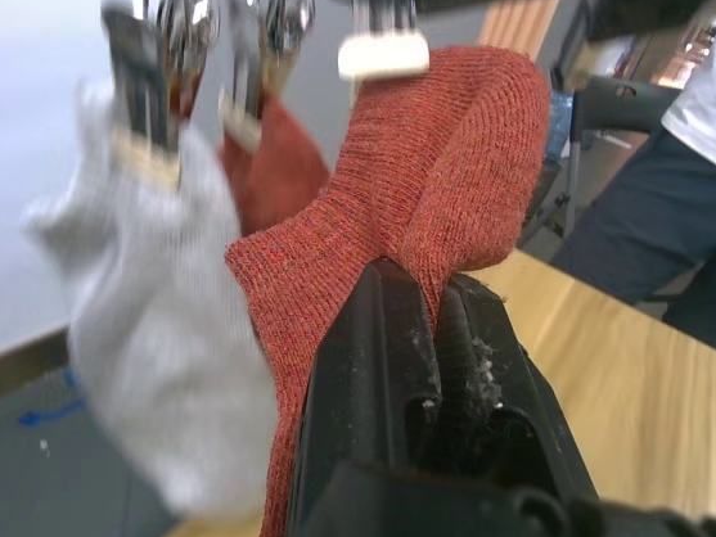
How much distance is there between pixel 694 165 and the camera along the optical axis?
71.0cm

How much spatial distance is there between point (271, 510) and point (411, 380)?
0.038 m

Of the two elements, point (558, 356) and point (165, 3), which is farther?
point (558, 356)

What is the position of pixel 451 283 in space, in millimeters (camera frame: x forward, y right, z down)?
(87, 16, 3)

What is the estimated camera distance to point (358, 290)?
79 millimetres

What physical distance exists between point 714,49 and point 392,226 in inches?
30.70

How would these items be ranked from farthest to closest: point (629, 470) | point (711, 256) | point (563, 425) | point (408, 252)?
point (711, 256)
point (629, 470)
point (408, 252)
point (563, 425)

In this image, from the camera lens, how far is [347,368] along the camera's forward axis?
0.213 ft

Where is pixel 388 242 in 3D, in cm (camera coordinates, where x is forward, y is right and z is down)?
(10.6, 0.7, -0.6)

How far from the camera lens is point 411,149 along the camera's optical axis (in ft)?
0.374

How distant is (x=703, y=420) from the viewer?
360 mm

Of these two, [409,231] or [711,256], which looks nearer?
[409,231]

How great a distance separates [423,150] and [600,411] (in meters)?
0.332

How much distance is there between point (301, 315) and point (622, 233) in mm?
810

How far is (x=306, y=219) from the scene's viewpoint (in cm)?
12.3

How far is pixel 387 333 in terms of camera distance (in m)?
0.067

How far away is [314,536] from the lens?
0.175 feet

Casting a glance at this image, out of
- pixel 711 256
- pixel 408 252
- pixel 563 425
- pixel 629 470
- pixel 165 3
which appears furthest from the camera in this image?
pixel 711 256

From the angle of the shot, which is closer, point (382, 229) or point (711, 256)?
point (382, 229)

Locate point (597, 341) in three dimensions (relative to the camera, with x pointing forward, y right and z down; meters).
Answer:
(0.433, 0.207, 0.063)

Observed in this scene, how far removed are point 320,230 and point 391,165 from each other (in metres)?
0.022

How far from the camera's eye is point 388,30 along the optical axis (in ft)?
0.450
